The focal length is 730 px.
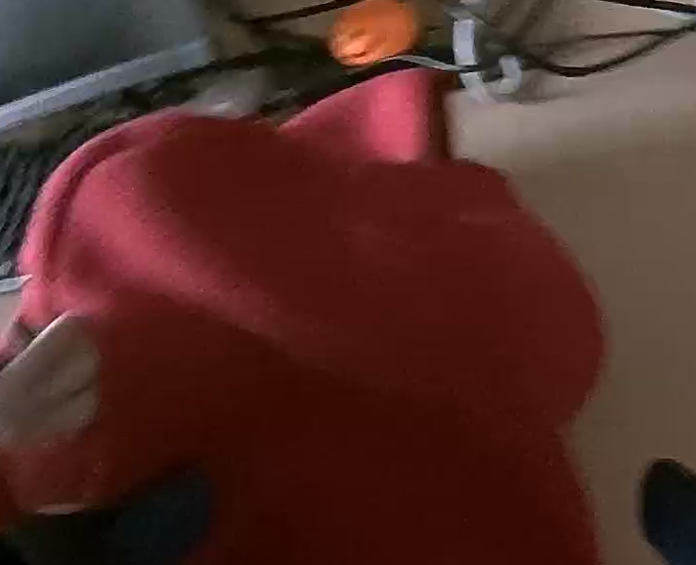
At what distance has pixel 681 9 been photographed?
1.328 feet

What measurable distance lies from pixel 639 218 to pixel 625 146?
65 millimetres

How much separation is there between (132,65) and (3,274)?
0.561 feet

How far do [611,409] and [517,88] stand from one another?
0.877 feet

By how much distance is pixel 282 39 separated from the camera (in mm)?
543

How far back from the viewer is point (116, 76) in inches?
17.98

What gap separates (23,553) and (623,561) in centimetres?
18.9

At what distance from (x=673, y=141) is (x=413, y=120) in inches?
6.61

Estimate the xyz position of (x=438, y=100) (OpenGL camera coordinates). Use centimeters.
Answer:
(3.6, 7.5, -28.8)

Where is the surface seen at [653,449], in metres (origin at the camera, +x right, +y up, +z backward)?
(0.107, -0.059, -0.234)

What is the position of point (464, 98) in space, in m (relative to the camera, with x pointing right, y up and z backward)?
(0.076, 0.124, -0.469)

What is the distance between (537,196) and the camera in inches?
14.25

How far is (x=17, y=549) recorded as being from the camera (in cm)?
7.8

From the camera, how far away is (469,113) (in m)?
0.45

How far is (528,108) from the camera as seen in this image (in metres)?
0.43

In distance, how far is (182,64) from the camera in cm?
44.0

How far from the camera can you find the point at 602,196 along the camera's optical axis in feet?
1.13
